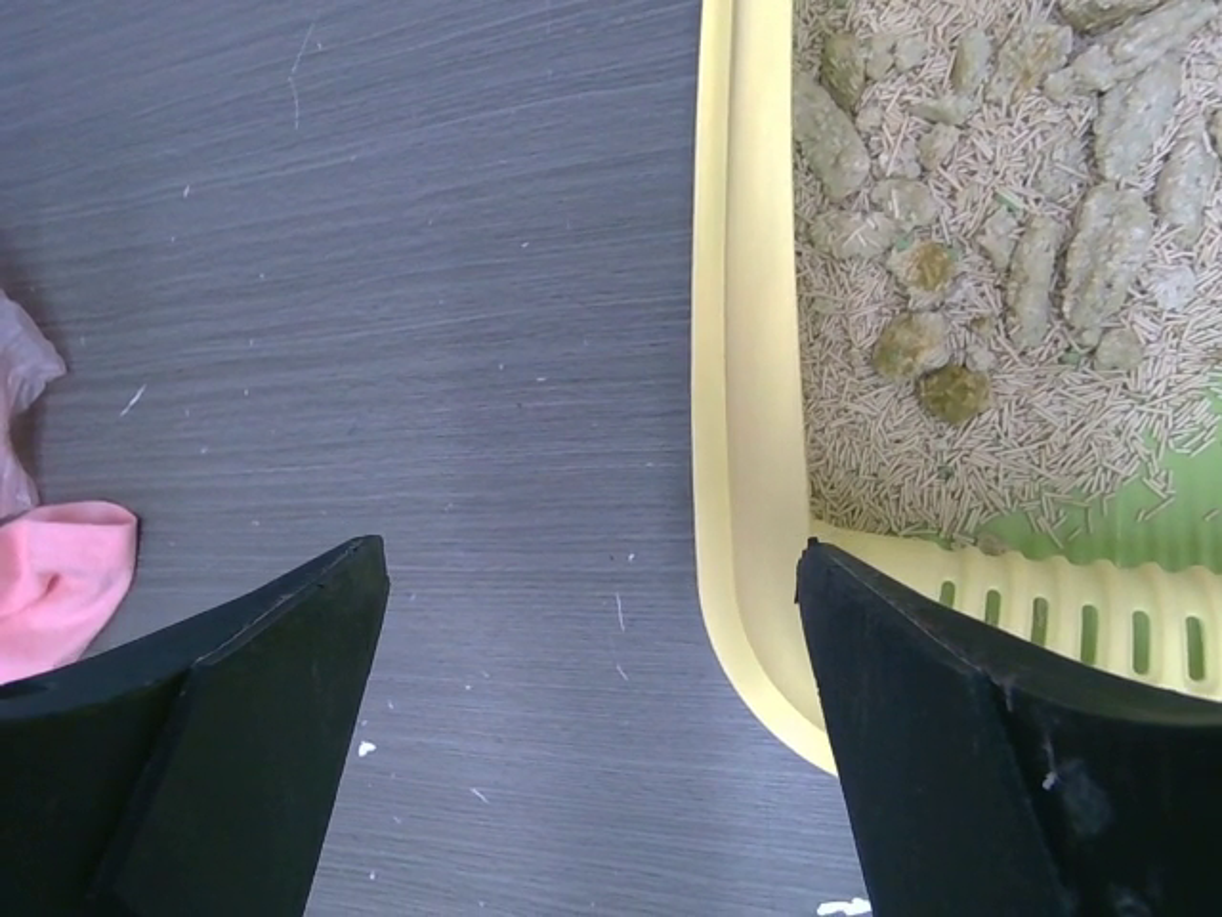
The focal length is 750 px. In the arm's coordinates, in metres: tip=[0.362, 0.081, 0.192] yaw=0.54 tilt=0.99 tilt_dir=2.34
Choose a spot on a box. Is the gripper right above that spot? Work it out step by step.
Box: at (753, 440)
Spot straight below the gripper: (690, 544)
Error right in the picture ≈ 0.025 m
Error up in the picture ≈ 0.030 m
Picture right, in the arm's axes = (cos(yaw), sin(yaw)) = (cos(0.54), sin(0.54)) = (0.858, 0.514)
Picture up, in the arm's axes = (-sin(yaw), cos(yaw)) = (-0.514, 0.858)
Move = error right · picture right + error up · picture up = 0.025 · (0.858, 0.514) + 0.030 · (-0.514, 0.858) = (0.006, 0.039) m
New position = tip + move = (0.362, 0.081) + (0.006, 0.039) = (0.368, 0.120) m
Length of the move = √(0.006² + 0.039²) = 0.039 m
Lined up (within 0.02 m)? 0.039 ≥ 0.02, so no
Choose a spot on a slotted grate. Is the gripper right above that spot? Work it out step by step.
Slotted grate: at (1070, 621)
Spot straight below the gripper: (690, 544)
Error right in the picture ≈ 0.106 m
Error up in the picture ≈ -0.020 m
Picture right, in the arm's axes = (cos(yaw), sin(yaw)) = (cos(0.54), sin(0.54)) = (0.858, 0.514)
Picture up, in the arm's axes = (-sin(yaw), cos(yaw)) = (-0.514, 0.858)
Move = error right · picture right + error up · picture up = 0.106 · (0.858, 0.514) + (-0.020) · (-0.514, 0.858) = (0.101, 0.037) m
New position = tip + move = (0.362, 0.081) + (0.101, 0.037) = (0.463, 0.118) m
Length of the move = √(0.101² + 0.037²) = 0.108 m
Lined up (within 0.02 m)? 0.108 ≥ 0.02, so no
